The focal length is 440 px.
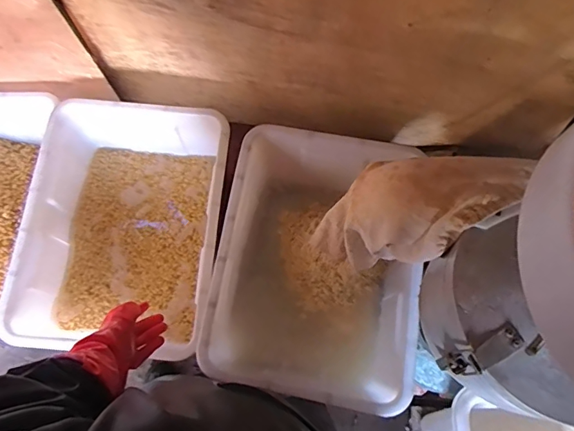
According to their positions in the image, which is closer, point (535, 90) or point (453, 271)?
point (453, 271)

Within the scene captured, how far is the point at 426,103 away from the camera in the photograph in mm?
1056

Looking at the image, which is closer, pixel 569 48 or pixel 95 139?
pixel 569 48

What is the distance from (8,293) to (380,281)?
2.771 feet

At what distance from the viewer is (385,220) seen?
672mm

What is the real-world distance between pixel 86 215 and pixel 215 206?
0.403 metres

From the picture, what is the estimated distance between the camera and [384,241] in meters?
0.680

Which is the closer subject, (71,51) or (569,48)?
(569,48)

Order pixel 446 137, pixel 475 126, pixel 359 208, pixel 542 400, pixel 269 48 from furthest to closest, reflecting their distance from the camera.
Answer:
pixel 446 137
pixel 475 126
pixel 269 48
pixel 359 208
pixel 542 400

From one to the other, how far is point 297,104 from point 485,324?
765mm

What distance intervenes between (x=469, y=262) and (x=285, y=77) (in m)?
0.643

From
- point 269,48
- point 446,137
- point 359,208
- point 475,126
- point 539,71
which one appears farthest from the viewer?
point 446,137

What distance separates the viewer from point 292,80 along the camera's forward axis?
1.050 meters

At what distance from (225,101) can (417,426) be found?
105.3cm

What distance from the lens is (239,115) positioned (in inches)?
49.75

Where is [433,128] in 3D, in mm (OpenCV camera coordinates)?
(391, -233, 1183)

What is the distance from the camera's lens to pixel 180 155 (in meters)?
1.213

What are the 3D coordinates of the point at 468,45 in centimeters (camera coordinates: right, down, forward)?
(32.9, -30.8, 80.8)

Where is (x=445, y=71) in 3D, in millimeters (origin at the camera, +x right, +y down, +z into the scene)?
(322, -292, 902)

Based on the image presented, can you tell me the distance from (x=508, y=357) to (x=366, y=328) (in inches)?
20.55

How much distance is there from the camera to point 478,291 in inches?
22.83

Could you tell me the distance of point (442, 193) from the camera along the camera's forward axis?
2.028 feet

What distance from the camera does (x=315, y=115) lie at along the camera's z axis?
121.3 cm
